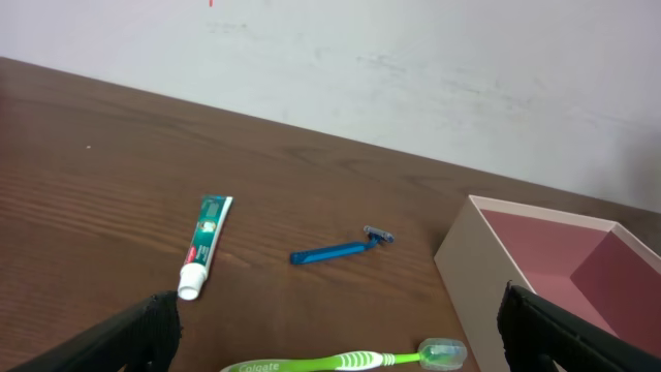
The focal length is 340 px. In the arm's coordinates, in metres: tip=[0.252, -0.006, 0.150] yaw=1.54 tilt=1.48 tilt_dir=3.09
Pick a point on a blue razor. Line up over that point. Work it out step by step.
Blue razor: pixel (302, 257)
Spot straight below the gripper: below the picture
Error right in the picture ≈ 0.010 m
Error up in the picture ≈ 0.181 m
Picture right, in the arm's axes = (cos(yaw), sin(yaw)) = (cos(1.54), sin(1.54)) = (0.031, 1.000)
Picture up, in the arm's axes = (-sin(yaw), cos(yaw)) = (-1.000, 0.031)
Move = error right × picture right + error up × picture up = 0.010 × (0.031, 1.000) + 0.181 × (-1.000, 0.031) = (-0.181, 0.016) m
New position = tip + move = (0.252, -0.006) + (-0.181, 0.016) = (0.071, 0.010) m
Length of the move = √((-0.181)² + 0.016²) = 0.182 m
Lined up already (within 0.02 m)? 0.182 ≥ 0.02, so no
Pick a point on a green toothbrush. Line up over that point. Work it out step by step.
Green toothbrush: pixel (439, 355)
Spot straight below the gripper: below the picture
Error right in the picture ≈ 0.128 m
Error up in the picture ≈ 0.093 m
Picture right, in the arm's axes = (cos(yaw), sin(yaw)) = (cos(1.54), sin(1.54)) = (0.031, 1.000)
Picture up, in the arm's axes = (-sin(yaw), cos(yaw)) = (-1.000, 0.031)
Move = error right × picture right + error up × picture up = 0.128 × (0.031, 1.000) + 0.093 × (-1.000, 0.031) = (-0.089, 0.131) m
New position = tip + move = (0.252, -0.006) + (-0.089, 0.131) = (0.163, 0.125) m
Length of the move = √((-0.089)² + 0.131²) = 0.158 m
Lined up already (within 0.02 m)? 0.158 ≥ 0.02, so no
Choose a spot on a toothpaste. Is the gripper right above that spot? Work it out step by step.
Toothpaste: pixel (193, 274)
Spot straight below the gripper: below the picture
Error right in the picture ≈ -0.076 m
Error up in the picture ≈ 0.127 m
Picture right, in the arm's axes = (cos(yaw), sin(yaw)) = (cos(1.54), sin(1.54)) = (0.031, 1.000)
Picture up, in the arm's axes = (-sin(yaw), cos(yaw)) = (-1.000, 0.031)
Move = error right × picture right + error up × picture up = -0.076 × (0.031, 1.000) + 0.127 × (-1.000, 0.031) = (-0.129, -0.072) m
New position = tip + move = (0.252, -0.006) + (-0.129, -0.072) = (0.123, -0.078) m
Length of the move = √((-0.129)² + (-0.072)²) = 0.148 m
Lined up (within 0.02 m)? 0.148 ≥ 0.02, so no
